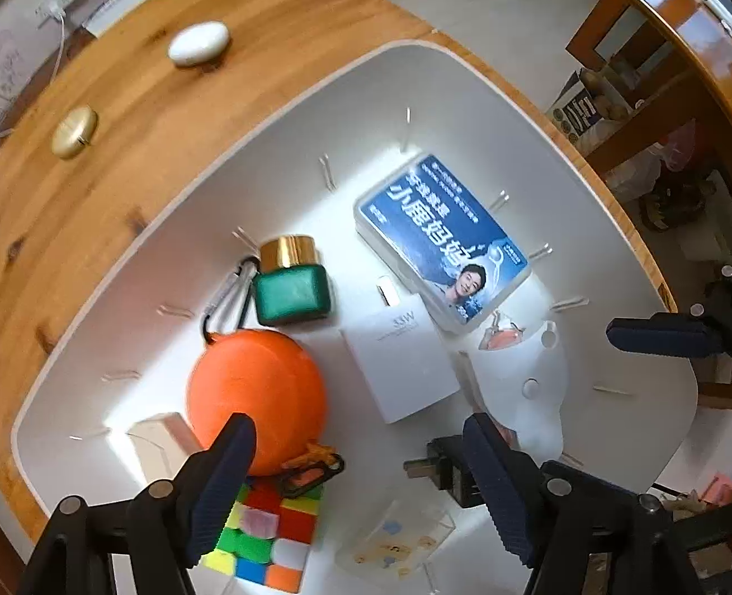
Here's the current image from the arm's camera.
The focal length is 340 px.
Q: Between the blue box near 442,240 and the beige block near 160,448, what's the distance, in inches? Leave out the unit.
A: 7.6
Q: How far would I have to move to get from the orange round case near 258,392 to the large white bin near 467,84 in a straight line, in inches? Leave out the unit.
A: 6.7
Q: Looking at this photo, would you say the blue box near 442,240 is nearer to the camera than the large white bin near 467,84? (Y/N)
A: N
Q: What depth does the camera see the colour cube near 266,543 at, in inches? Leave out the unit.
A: 5.0
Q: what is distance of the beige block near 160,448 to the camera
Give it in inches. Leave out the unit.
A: 6.2
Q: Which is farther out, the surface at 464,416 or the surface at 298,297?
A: surface at 464,416
